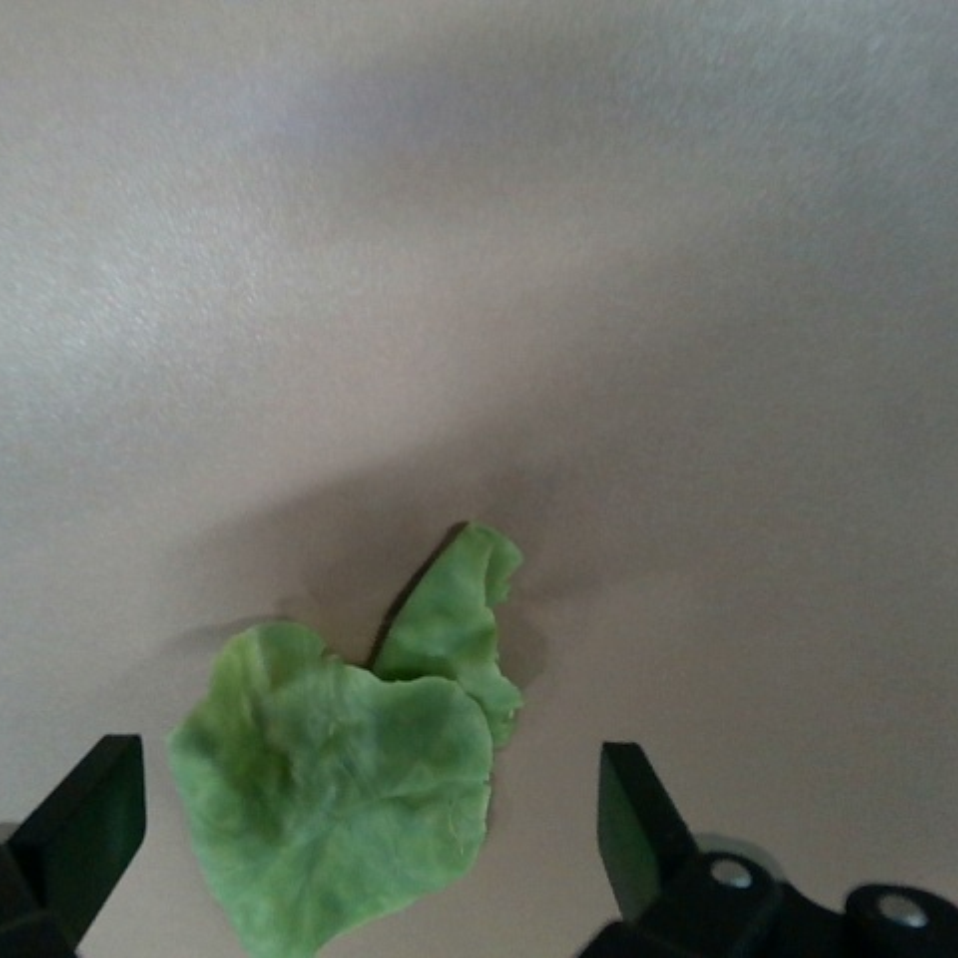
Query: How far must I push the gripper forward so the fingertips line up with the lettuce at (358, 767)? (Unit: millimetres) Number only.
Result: 27
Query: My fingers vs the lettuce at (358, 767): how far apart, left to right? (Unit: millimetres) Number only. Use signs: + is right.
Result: -5
